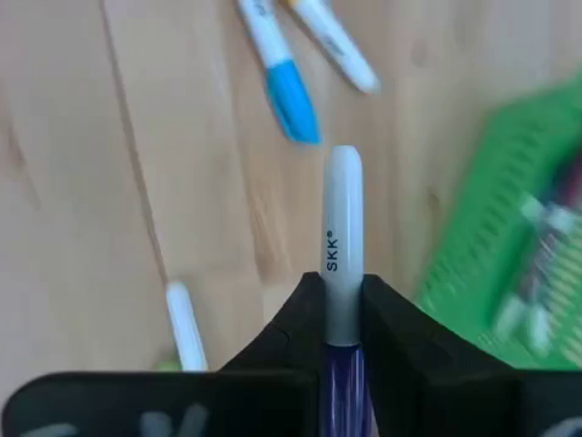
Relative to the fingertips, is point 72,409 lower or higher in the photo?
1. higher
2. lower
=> 2. lower
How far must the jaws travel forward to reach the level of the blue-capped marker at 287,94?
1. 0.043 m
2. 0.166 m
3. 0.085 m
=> 3. 0.085 m
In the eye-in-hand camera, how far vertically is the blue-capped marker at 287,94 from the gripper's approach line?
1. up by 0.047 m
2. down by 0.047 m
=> 1. up by 0.047 m
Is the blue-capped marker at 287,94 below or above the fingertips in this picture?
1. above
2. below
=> 1. above
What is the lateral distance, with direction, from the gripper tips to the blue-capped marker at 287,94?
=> left by 0.019 m
